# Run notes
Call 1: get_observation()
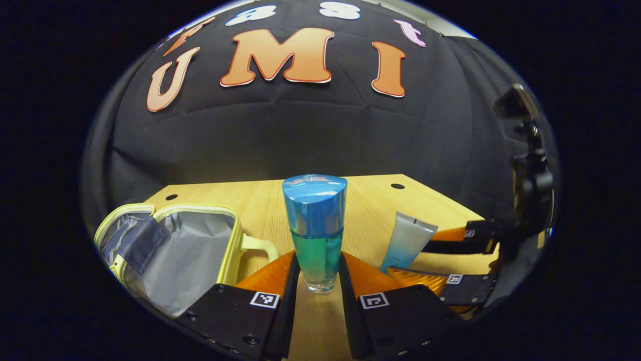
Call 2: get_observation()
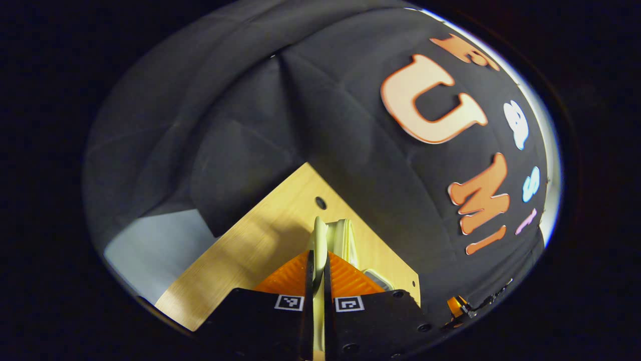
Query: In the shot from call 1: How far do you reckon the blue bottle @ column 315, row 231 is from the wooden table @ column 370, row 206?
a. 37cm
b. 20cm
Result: a. 37cm
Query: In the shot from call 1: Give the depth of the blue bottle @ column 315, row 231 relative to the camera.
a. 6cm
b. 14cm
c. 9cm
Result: c. 9cm
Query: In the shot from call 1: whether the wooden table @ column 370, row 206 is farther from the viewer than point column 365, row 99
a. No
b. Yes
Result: a. No
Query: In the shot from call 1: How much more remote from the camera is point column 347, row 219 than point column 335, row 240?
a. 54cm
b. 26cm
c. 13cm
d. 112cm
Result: b. 26cm
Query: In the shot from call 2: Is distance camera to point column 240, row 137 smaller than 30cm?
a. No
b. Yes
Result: a. No
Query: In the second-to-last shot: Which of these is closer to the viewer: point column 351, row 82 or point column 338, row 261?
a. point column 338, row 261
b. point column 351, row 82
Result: a. point column 338, row 261
